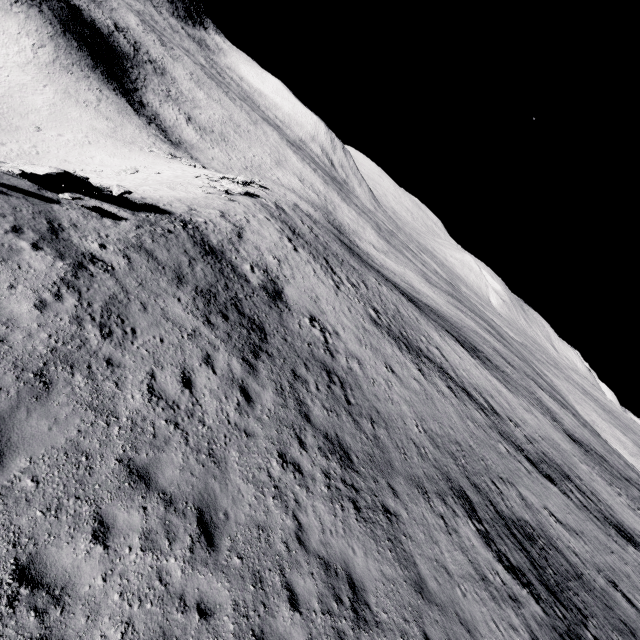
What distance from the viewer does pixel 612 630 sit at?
43.1 feet

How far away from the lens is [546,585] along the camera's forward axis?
12.9 meters

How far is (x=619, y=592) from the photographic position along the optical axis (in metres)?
16.3

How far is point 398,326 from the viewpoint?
1152 inches

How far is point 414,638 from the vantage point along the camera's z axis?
25.6 ft

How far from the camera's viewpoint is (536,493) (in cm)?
2000

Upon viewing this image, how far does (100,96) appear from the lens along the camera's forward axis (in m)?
59.2

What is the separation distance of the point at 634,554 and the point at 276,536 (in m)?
29.9

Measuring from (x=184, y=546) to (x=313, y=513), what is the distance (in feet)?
12.0

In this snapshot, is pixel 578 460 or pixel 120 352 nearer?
pixel 120 352

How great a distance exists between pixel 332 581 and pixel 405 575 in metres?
2.80

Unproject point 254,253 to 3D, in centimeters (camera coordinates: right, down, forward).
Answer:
(-410, -416, 2003)

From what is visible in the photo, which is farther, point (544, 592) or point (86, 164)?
point (86, 164)

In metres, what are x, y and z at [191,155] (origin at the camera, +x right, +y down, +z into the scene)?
(-27.11, -34.70, 67.50)

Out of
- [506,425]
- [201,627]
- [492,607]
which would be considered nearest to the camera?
[201,627]

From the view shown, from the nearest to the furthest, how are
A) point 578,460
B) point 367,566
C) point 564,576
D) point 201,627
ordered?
point 201,627
point 367,566
point 564,576
point 578,460

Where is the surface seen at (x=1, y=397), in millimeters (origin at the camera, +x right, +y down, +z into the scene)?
(-6186, 1505, 6215)

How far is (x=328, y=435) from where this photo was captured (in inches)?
459

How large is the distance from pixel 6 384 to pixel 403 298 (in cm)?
3962

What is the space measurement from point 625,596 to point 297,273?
2521 cm

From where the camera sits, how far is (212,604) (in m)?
5.86

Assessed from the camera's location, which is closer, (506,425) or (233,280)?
(233,280)

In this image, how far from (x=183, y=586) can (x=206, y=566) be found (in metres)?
0.52
